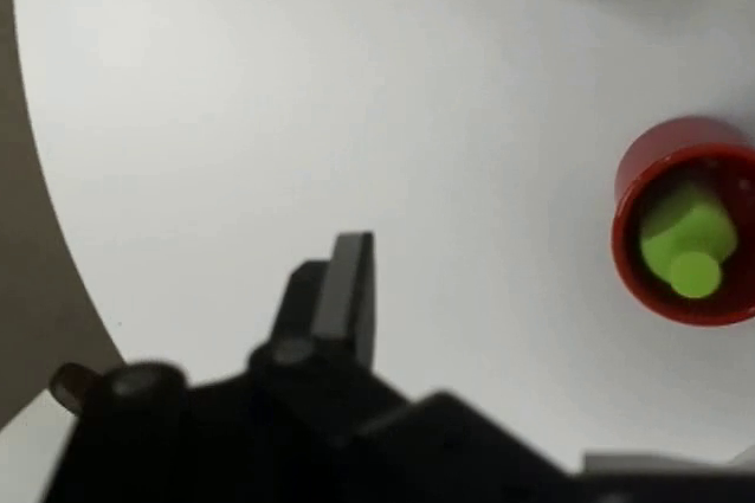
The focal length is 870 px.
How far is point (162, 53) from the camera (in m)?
0.520
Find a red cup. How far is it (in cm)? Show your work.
Pixel: (694, 148)
Endpoints: (686, 117), (733, 322)
Apparent size = sqrt((733 - 686)^2 + (322 - 117)^2) = 210 px
True size: about 11.4 cm
Depth = focal length * true size / apparent size = 870 * 11.4 / 210 = 47.2 cm
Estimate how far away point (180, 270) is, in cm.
57.6
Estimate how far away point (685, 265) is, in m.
0.425
